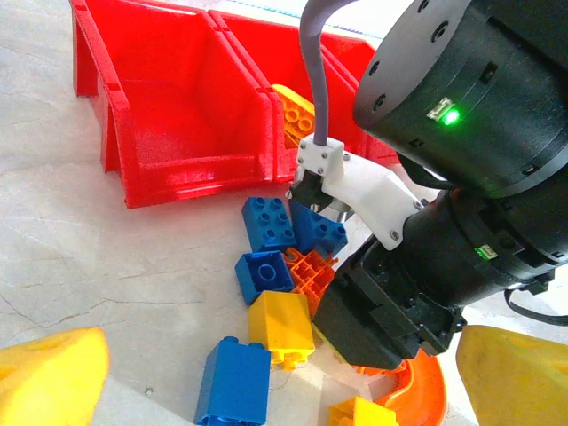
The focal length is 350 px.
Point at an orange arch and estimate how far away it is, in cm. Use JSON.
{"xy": [424, 398], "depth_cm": 24.8}
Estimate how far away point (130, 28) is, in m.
0.301
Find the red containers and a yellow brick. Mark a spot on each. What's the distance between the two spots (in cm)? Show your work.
Red containers: pixel (177, 115), depth ≈ 34.0 cm
Yellow brick: pixel (281, 327), depth ≈ 21.6 cm
Offset across the image ≈ 19.4 cm
Depth offset = 34.0 − 21.6 = 12.4 cm
Straight-line distance = √(offset across the image² + depth offset²) = √(19.4² + 12.4²) = 23.0 cm
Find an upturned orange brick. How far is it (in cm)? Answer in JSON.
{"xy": [311, 271], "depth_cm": 26.5}
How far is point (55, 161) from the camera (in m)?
0.257
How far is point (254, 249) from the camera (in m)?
0.279
